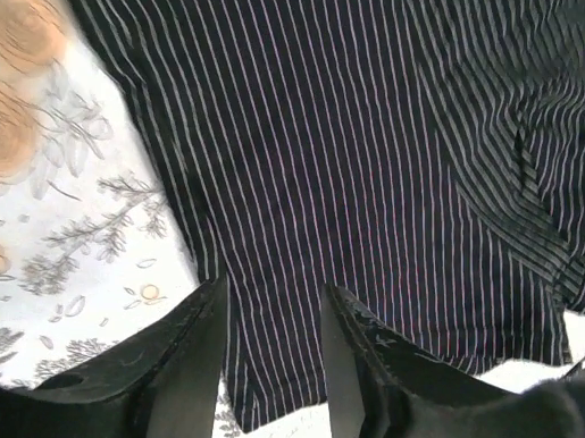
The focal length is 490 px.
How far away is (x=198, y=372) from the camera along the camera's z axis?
0.096 metres

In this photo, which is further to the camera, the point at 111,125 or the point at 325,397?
the point at 325,397

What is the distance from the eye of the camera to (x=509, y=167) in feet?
0.832

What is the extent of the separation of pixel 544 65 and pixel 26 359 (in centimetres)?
27.6

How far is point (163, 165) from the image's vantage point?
0.202 meters

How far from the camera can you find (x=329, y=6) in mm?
204

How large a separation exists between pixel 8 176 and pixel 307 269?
134 millimetres

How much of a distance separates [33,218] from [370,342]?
6.21 inches

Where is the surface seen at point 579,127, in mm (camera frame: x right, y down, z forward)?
(148, -47, 256)

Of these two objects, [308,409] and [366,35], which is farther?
[308,409]

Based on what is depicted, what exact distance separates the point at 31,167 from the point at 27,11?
5.6 cm

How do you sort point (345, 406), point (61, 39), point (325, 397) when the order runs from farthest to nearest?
1. point (325, 397)
2. point (61, 39)
3. point (345, 406)

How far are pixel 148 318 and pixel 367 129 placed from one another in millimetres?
132

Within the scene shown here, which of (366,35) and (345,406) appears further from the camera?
(366,35)

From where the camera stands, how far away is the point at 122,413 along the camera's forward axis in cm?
5.2

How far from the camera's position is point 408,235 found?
9.77 inches

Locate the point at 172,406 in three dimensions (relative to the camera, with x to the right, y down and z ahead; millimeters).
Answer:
(-19, 29, 75)

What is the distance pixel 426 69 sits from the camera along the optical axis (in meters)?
0.223

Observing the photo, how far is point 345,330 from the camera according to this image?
3.97 inches

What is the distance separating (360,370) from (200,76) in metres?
0.150

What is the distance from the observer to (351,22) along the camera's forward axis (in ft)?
0.685

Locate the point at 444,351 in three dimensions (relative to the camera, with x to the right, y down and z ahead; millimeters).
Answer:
(86, 75, 277)

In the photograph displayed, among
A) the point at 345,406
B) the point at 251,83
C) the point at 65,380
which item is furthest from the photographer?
the point at 251,83
